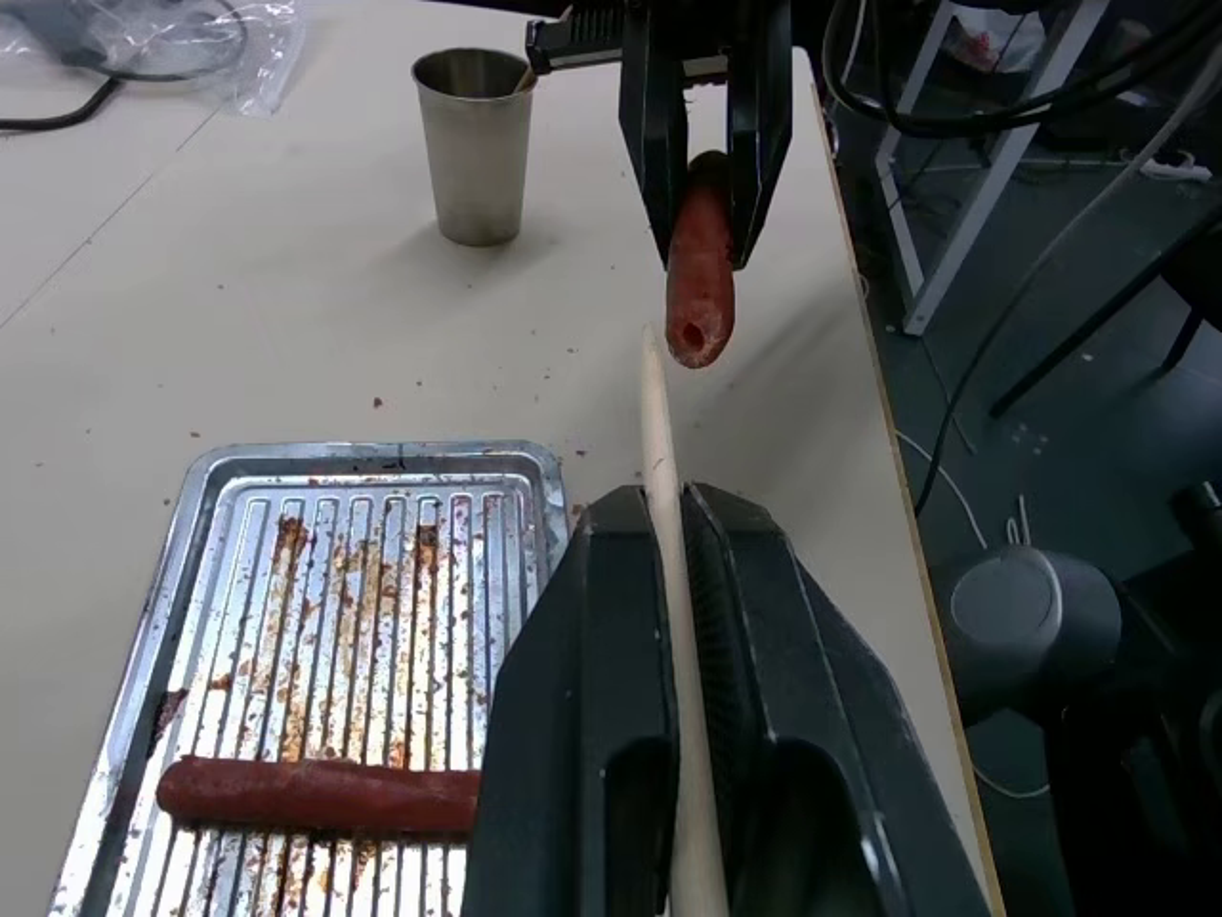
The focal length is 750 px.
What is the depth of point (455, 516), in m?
0.290
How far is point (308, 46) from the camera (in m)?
0.570
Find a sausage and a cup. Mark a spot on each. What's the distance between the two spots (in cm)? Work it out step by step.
Sausage: at (346, 797), depth ≈ 20.6 cm
Cup: at (472, 86), depth ≈ 39.6 cm
Difference across the image ≈ 29.2 cm
Depth difference = 39.6 − 20.6 = 19.0 cm
Total distance = √(difference across the image² + depth difference²) = √(29.2² + 19.0²) = 34.8 cm
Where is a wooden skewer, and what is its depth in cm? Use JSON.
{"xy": [697, 879], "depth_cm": 6.4}
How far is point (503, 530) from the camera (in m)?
0.286
